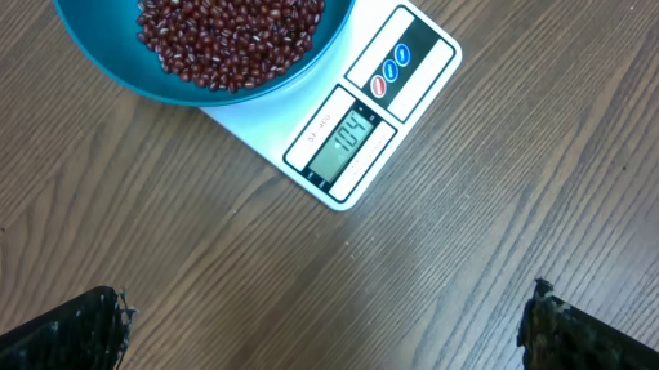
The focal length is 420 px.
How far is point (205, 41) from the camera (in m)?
0.267
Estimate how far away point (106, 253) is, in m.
0.313
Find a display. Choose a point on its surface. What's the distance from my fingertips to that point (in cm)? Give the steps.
Where the fingertips would meet: at (323, 311), depth ≈ 9.5 cm
Display: at (344, 142), depth ≈ 30.0 cm
Ahead = object depth − fingertip depth = 30.0 − 9.5 = 20.5 cm
Right of the fingertips ≈ 1.3 cm
Down from the fingertips ≈ -4.9 cm
Straight-line distance = √(ahead² + right² + down²) = √(20.5² + 1.3² + (-4.9)²) = 21.1 cm
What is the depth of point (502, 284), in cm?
31.5
